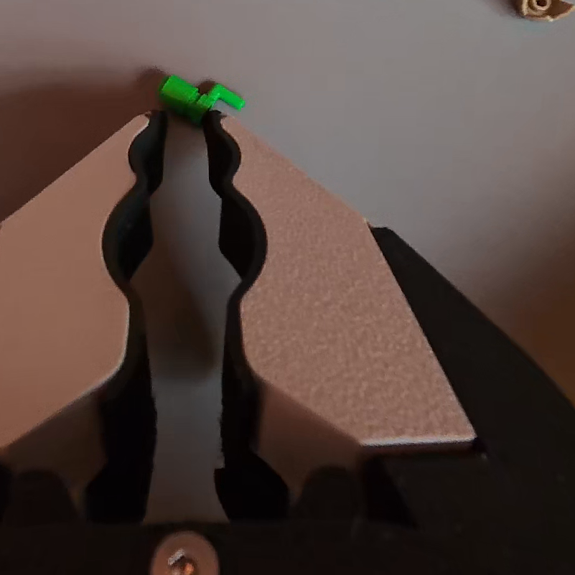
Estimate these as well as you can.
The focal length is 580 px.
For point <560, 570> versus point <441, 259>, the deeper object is point <441, 259>.
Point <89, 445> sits 0.073 m from the camera.
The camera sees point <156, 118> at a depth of 0.121 m.
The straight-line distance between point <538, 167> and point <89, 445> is 0.140 m.
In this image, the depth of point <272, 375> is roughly 0.076 m.
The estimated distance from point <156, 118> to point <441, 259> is 0.084 m.
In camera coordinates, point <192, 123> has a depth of 0.148 m.
